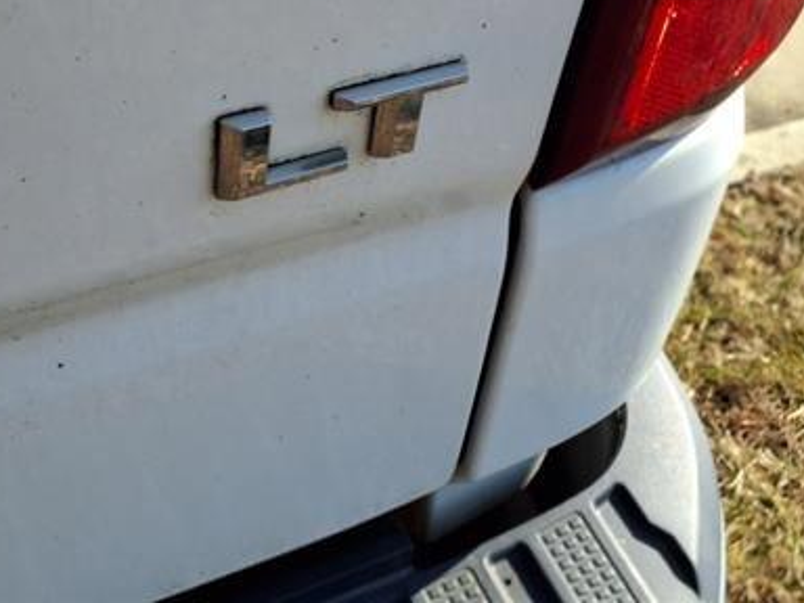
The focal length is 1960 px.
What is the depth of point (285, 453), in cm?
94.9
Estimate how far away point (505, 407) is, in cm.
101.2
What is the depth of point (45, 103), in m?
0.774
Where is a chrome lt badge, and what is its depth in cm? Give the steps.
Position in the image: (356, 97)
Opposite edges: (216, 174), (467, 78)
Apparent span = sqrt((467 - 216)**2 + (174 - 78)**2) = 269 px
Physical span ~ 11.5 cm
Distance = focal length * physical span / apparent span = 1960 * 11.5 / 269 = 83.8 cm
